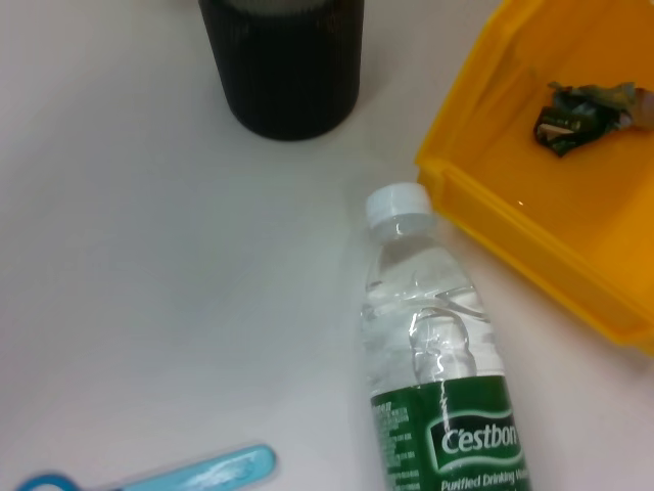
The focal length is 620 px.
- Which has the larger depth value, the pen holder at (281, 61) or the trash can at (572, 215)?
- The more distant is the trash can.
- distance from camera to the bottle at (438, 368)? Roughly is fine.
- Roughly 0.26 m.
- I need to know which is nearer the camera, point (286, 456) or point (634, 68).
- That's point (286, 456).
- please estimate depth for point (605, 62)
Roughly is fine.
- Roughly 0.37 m from the viewpoint.
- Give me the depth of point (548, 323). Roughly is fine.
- Looks like 0.31 m.
